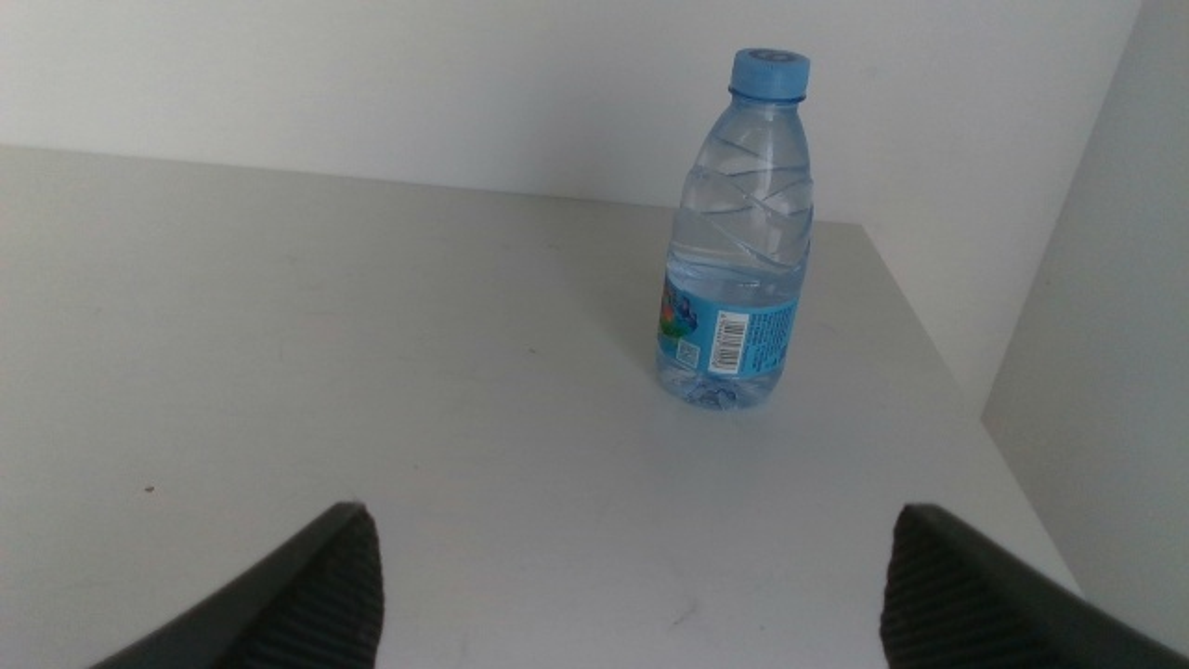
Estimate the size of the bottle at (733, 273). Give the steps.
True size: about 16.6 cm
Endpoints: (709, 405), (776, 51)
Size in pixels = sqrt((776 - 709)^2 + (405 - 51)^2) = 360 px
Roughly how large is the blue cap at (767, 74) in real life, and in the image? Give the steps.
True size: about 3.1 cm
Endpoints: (732, 70), (807, 80)
Size in pixels = sqrt((807 - 732)^2 + (80 - 70)^2) = 76 px
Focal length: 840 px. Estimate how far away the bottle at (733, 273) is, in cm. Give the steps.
Depth = focal length * true size / size in pixels = 840 * 16.6 / 360 = 38.7 cm
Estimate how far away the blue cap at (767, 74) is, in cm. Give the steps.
Depth = focal length * true size / size in pixels = 840 * 3.1 / 76 = 34.3 cm
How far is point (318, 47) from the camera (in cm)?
58.4
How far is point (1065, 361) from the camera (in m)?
0.616
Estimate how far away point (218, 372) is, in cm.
41.2
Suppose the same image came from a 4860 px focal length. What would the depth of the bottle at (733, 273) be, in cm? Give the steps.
Depth = focal length * true size / size in pixels = 4860 * 16.6 / 360 = 224.1 cm
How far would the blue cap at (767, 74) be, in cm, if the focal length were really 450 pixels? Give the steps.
Depth = focal length * true size / size in pixels = 450 * 3.1 / 76 = 18.4 cm
